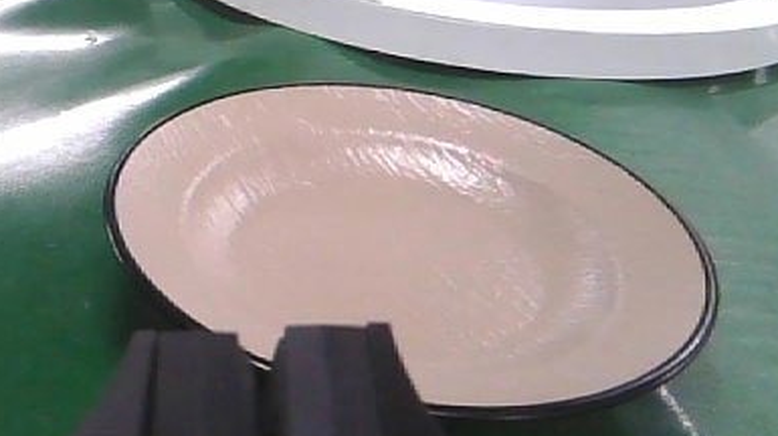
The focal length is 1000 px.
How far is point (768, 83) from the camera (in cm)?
63.1
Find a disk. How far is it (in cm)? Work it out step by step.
Pixel: (413, 239)
Opposite edges: (124, 161), (711, 330)
Span in pixels = √((711 − 124)² + (330 − 161)²) = 611 px
Real span ≈ 22.4 cm
Depth = focal length × real span ÷ span in pixels = 1000 × 22.4 ÷ 611 = 36.7 cm
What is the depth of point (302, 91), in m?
0.463
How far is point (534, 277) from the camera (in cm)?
38.2
